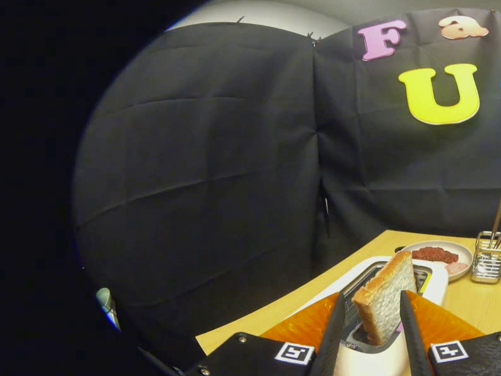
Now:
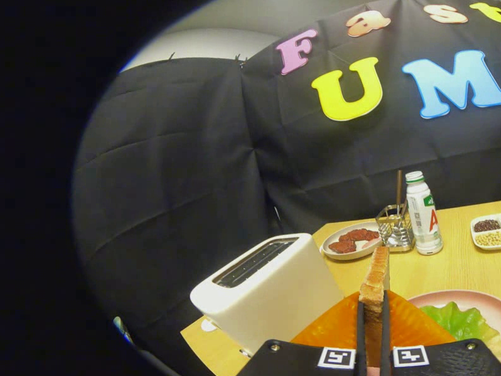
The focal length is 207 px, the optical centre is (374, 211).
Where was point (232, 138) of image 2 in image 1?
[296, 116]
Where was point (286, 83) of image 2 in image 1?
[367, 70]
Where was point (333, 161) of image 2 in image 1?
[411, 165]
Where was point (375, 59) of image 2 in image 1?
[474, 67]
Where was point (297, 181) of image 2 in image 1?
[362, 178]
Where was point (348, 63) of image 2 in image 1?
[443, 64]
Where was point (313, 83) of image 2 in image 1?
[401, 77]
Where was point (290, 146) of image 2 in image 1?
[363, 138]
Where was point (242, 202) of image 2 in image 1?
[293, 189]
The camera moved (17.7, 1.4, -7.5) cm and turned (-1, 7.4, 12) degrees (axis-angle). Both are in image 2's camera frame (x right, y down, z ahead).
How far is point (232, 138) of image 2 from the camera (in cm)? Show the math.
In image 1: (296, 116)
Lens distortion: too large to triangulate
Depth by eye ≈ 83.6 cm
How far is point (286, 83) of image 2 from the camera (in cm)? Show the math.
In image 1: (367, 70)
Lens distortion: too large to triangulate
Depth by eye ≈ 82.7 cm
